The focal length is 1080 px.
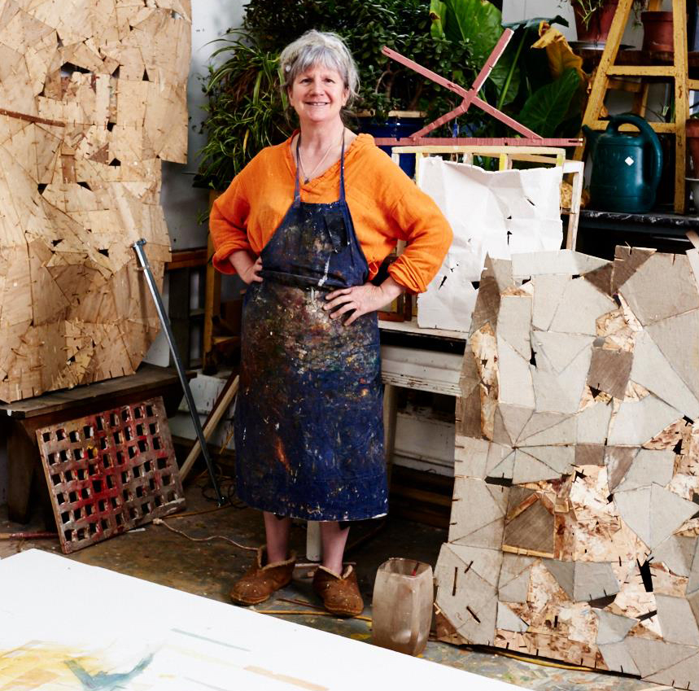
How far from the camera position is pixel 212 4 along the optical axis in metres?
4.33

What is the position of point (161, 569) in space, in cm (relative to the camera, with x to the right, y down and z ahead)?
(-60, 71, 344)

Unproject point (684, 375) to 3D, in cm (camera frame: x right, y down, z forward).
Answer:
(85, 8, 274)

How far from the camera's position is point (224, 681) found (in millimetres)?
1818

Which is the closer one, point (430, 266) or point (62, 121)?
point (430, 266)

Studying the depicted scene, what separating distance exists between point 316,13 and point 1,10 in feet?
3.84

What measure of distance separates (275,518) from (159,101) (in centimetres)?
163

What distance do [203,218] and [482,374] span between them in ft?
5.94

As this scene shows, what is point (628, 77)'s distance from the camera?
3.84m

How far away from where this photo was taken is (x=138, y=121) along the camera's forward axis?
152 inches

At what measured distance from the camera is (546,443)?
2844 millimetres

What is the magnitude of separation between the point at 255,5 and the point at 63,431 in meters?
1.83

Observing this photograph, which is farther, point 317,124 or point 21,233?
point 21,233

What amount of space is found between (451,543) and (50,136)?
189 cm

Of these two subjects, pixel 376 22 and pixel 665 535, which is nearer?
pixel 665 535

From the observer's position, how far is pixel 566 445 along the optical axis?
2.83 meters

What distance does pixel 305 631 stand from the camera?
6.73 feet

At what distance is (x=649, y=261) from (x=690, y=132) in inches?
37.4

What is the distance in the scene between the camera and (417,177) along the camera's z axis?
323 centimetres

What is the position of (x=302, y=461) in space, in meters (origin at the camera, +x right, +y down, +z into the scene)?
(-0.13, 0.33, 3.08)

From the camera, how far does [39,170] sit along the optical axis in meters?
3.56
